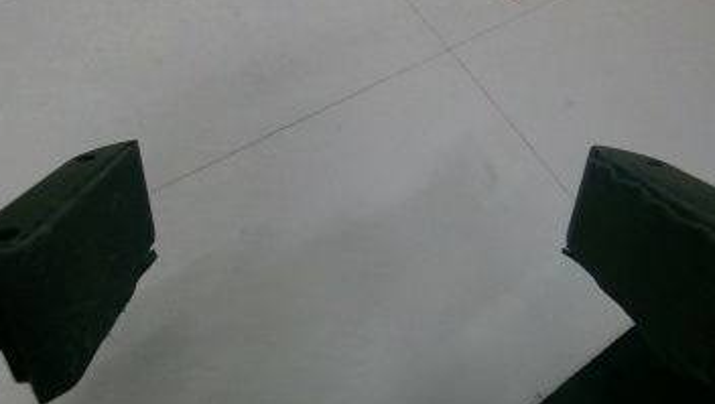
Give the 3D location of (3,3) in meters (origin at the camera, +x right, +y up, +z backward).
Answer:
(-0.122, 0.068, -0.144)

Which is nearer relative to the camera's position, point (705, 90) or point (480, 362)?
point (480, 362)

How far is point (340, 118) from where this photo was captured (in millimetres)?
147

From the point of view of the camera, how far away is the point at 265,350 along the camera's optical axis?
117 millimetres

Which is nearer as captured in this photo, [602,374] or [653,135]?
[602,374]

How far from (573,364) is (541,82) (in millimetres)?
98

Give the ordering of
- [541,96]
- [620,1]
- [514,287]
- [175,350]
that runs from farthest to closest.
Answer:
[620,1] > [541,96] > [514,287] > [175,350]

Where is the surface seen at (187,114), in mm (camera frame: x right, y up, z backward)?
(-55, 28, -139)

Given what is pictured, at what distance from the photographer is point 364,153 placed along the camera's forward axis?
144mm

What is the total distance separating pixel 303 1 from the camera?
164 millimetres

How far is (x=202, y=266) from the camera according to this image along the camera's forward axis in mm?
122

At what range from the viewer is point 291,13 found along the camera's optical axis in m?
0.161

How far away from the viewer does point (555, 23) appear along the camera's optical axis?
0.178 m

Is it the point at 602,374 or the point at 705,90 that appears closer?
the point at 602,374

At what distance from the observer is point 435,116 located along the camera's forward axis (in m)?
0.153

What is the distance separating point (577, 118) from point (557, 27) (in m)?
0.042

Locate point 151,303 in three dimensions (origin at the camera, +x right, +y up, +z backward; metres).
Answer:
(-0.056, -0.028, -0.117)

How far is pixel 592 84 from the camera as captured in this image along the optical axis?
0.554 ft

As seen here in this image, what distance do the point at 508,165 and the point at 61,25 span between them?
0.521ft

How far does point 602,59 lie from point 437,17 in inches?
2.59

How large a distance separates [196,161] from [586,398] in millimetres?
132

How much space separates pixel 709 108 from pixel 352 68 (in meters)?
0.137

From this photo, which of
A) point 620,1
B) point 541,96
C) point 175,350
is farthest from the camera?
point 620,1
